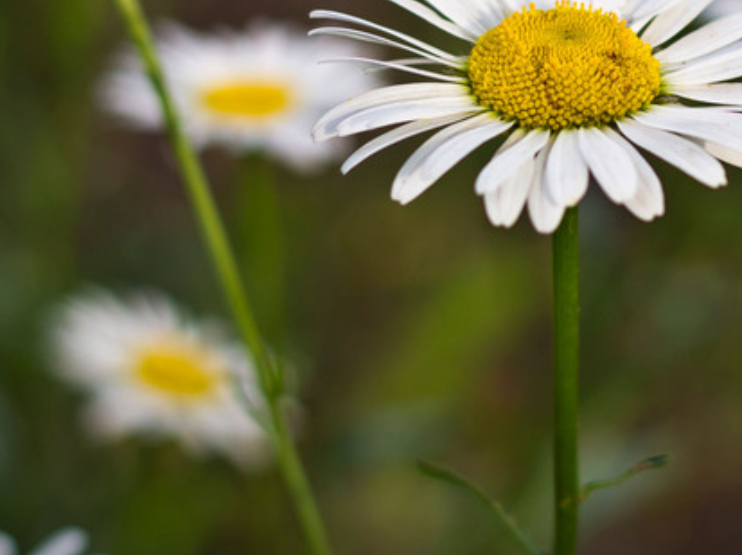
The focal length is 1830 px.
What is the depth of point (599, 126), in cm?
17.4
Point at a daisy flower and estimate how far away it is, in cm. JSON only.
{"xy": [568, 81], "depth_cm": 17.3}
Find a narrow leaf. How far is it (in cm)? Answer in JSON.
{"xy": [494, 509], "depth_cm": 17.3}
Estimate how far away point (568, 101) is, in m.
0.17
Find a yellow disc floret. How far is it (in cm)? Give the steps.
Position in the image: (563, 69)
Edge pixels: (468, 67), (658, 70)
Size in the image = sqrt((658 - 468)**2 + (70 - 67)**2) = 190 px
Actual size ~ 1.8 cm
Depth = focal length * actual size / size in the image = 1830 * 1.8 / 190 = 17.3 cm
